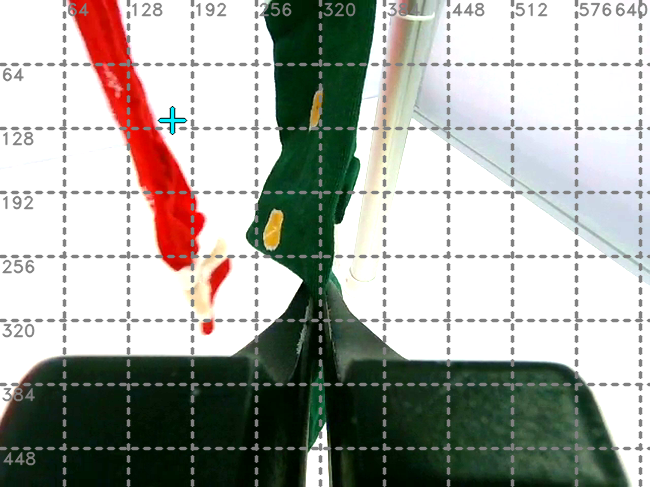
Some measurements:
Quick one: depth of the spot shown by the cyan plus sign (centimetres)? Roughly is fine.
58
